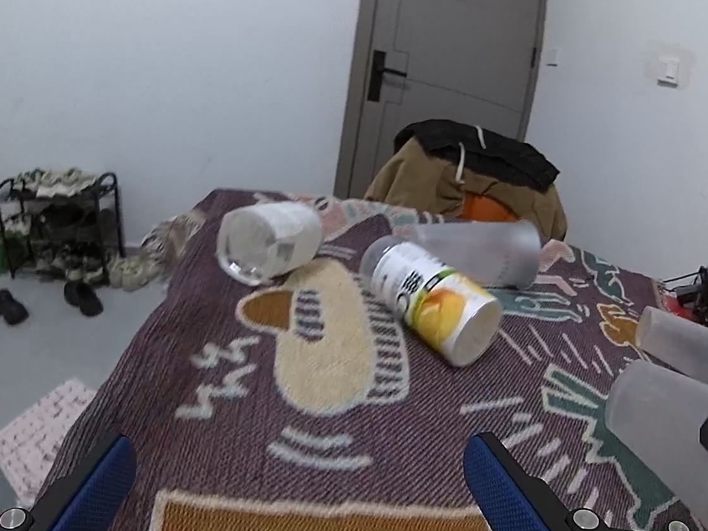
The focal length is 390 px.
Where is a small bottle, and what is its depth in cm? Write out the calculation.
Position in the image: (429, 295)
Endpoints: (406, 323), (454, 268)
Span in the image = sqrt((454 - 406)^2 + (323 - 268)^2) = 73 px
True span ≈ 6.0 cm
Distance from the camera = focal length * true span / span in the image = 390 * 6.0 / 73 = 32.1 cm
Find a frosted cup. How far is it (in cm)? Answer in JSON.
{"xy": [489, 253], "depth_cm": 40.0}
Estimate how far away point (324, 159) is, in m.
1.626
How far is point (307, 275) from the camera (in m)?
0.394
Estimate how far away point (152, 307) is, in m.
1.619
